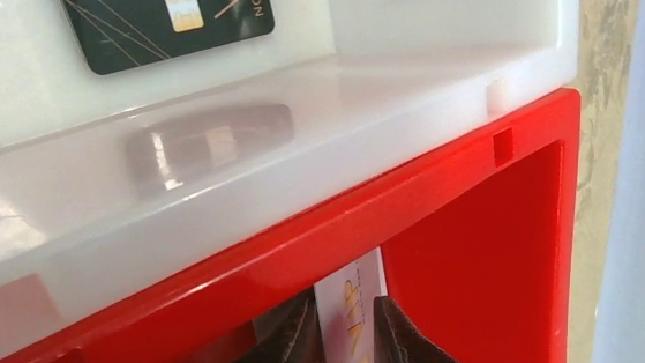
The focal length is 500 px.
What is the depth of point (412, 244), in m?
0.179
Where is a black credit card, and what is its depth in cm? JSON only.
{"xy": [151, 13], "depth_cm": 12.1}
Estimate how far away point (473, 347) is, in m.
0.178
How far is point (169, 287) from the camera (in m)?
0.071
